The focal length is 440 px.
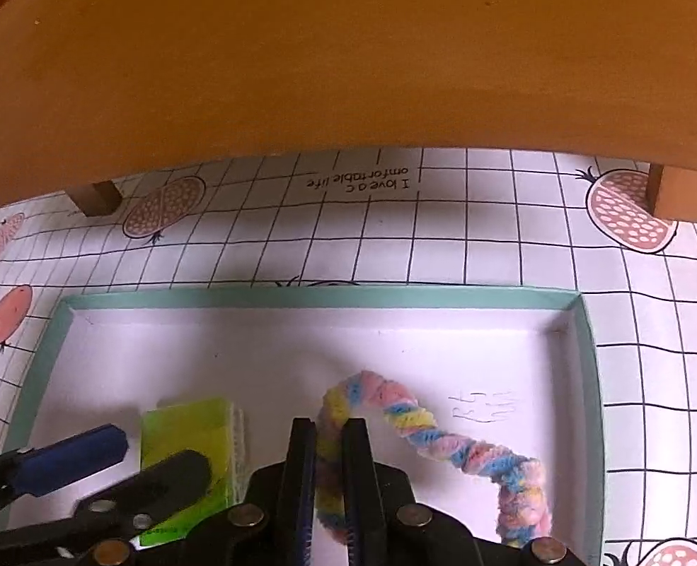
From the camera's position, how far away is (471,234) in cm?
22.7

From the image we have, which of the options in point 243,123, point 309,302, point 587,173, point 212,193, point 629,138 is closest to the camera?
point 629,138

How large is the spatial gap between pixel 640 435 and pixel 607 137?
0.14 metres

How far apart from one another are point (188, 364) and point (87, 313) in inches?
3.52

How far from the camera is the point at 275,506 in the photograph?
78 millimetres

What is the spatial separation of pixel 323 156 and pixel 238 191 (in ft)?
0.21

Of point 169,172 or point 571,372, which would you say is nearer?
point 571,372

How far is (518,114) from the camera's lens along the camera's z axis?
0.07 meters

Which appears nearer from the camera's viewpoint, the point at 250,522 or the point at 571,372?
the point at 250,522

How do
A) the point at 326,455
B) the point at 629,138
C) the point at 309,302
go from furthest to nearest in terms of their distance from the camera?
the point at 309,302 → the point at 326,455 → the point at 629,138

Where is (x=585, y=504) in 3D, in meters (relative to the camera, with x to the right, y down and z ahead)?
(0.089, 0.079, 0.127)

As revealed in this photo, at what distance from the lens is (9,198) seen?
0.13m

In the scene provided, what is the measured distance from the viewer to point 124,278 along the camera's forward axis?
272mm

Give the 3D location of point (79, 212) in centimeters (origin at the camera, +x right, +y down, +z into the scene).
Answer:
(-24.6, -7.0, 34.3)

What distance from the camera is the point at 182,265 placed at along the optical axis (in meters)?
0.26

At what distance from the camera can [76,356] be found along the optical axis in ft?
0.78

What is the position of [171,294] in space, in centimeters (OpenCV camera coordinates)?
(-9.3, 0.5, 21.5)

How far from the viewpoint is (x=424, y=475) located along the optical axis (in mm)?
160

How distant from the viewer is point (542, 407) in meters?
0.16

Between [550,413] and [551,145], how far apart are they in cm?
12.7

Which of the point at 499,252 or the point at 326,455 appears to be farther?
the point at 499,252

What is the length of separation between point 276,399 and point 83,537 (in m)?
0.12

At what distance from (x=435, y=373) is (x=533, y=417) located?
4.8 cm
